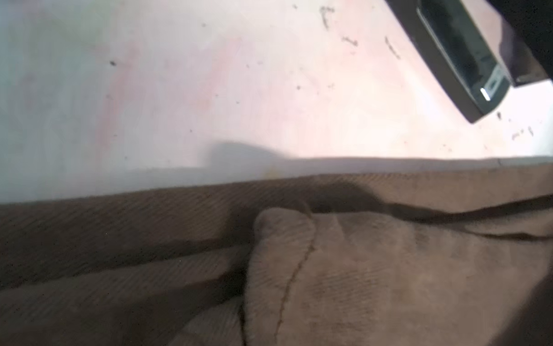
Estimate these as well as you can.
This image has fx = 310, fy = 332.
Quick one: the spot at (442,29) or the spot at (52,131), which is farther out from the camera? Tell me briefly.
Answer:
the spot at (442,29)
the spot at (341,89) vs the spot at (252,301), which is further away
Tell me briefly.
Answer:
The spot at (341,89) is the farther one.
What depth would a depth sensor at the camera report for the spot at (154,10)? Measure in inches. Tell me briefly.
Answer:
I'd say 3.4 inches.
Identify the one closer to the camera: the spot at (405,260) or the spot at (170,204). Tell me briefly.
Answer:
Looks like the spot at (170,204).
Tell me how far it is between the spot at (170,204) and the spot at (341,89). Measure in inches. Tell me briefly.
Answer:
The distance is about 2.8 inches.
